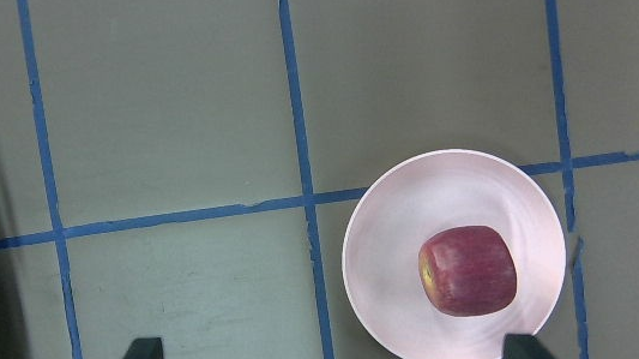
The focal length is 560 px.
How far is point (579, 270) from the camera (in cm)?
52.1
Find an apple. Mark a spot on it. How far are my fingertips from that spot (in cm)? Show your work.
Where the fingertips would meet: pixel (331, 350), depth ~ 15.9 cm
Apple: pixel (470, 271), depth ~ 44.4 cm
Ahead = object depth - fingertip depth = 44.4 - 15.9 = 28.5 cm
Right of the fingertips ~ 13.0 cm
Down from the fingertips ~ 0.7 cm
Distance = sqrt(ahead**2 + right**2 + down**2) = sqrt(28.5**2 + 13.0**2 + 0.7**2) = 31.3 cm
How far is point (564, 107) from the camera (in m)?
0.513
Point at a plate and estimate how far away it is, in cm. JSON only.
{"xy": [402, 312], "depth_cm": 51.9}
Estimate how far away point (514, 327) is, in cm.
51.0
